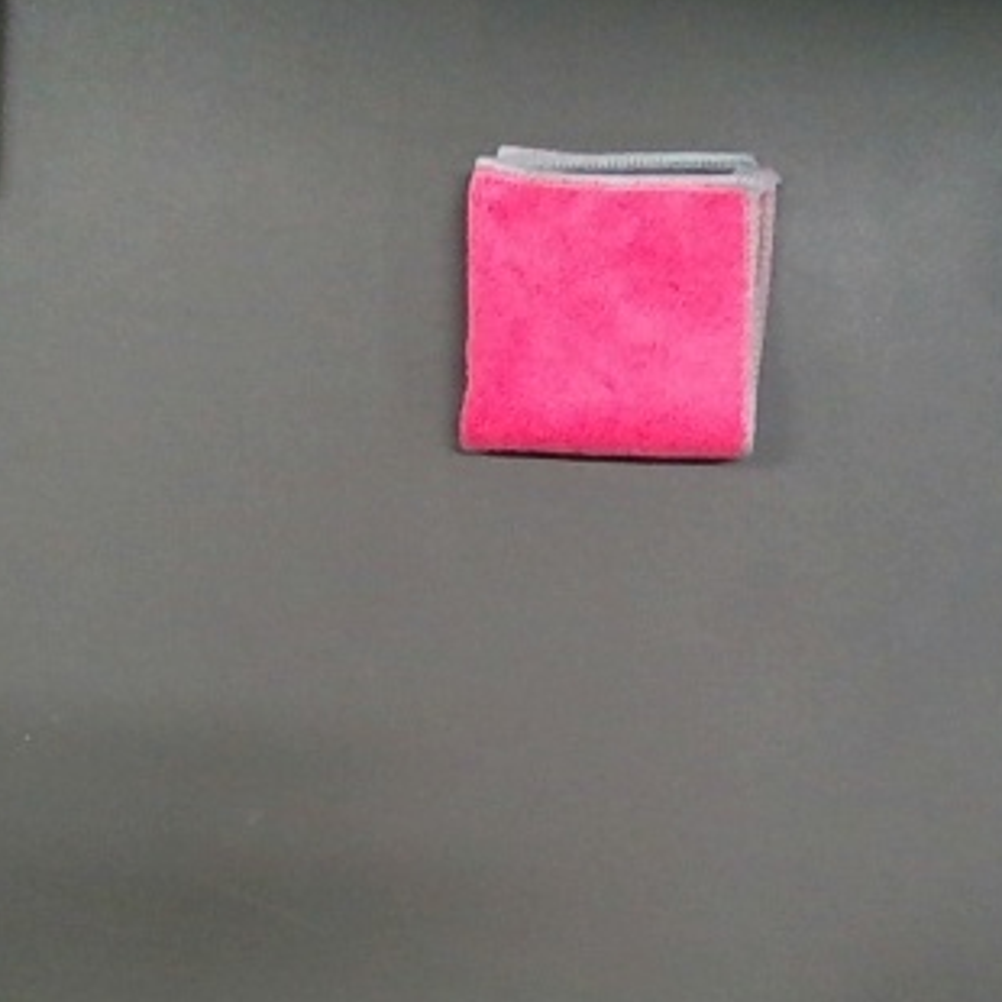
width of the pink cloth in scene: 12 cm
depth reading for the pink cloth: 50 cm
